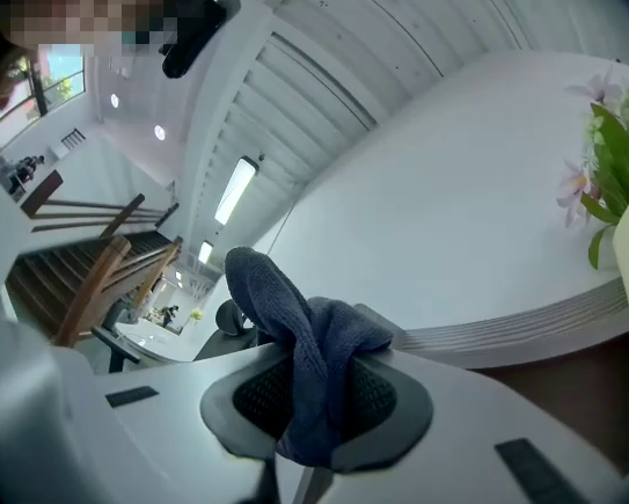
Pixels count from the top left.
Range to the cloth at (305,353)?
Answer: I'd estimate 7.5 cm.
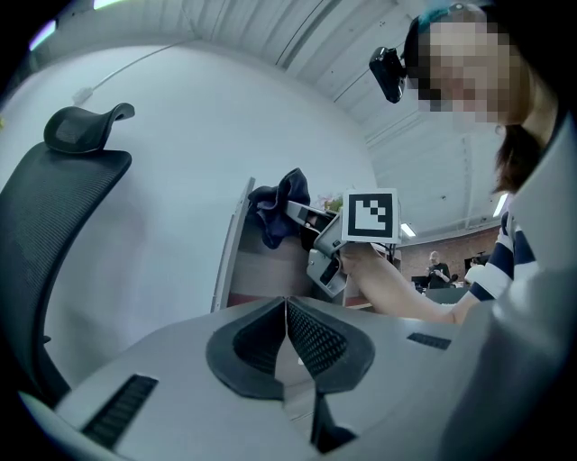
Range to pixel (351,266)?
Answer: I'd estimate 18.8 cm.
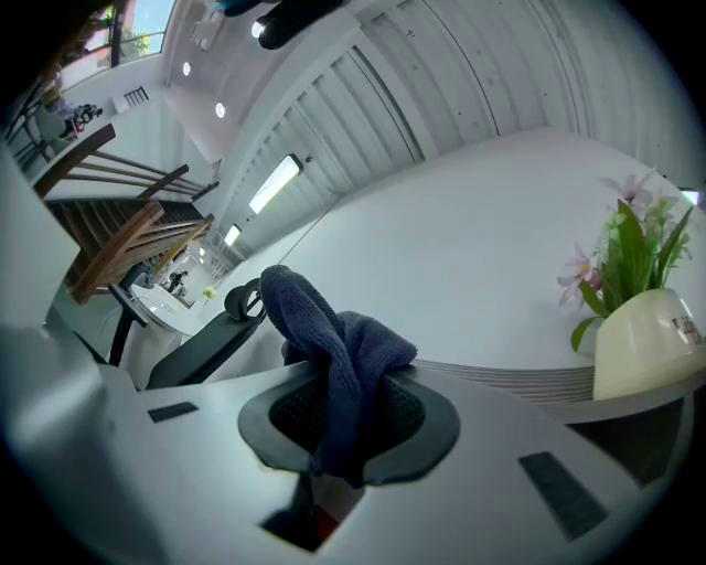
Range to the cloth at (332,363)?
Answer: I'd estimate 7.8 cm.
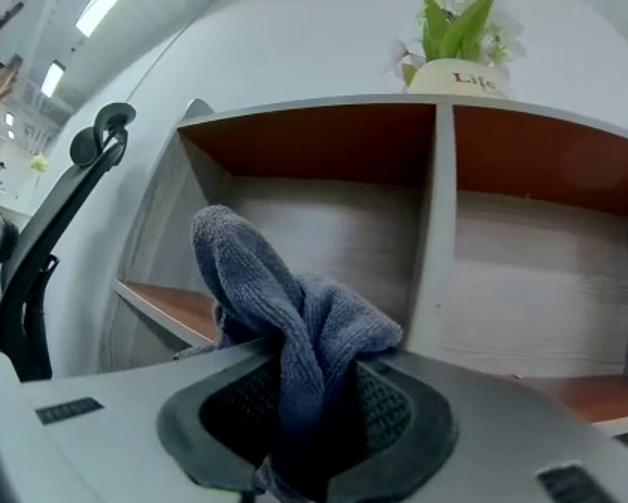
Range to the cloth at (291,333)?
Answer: I'd estimate 8.2 cm.
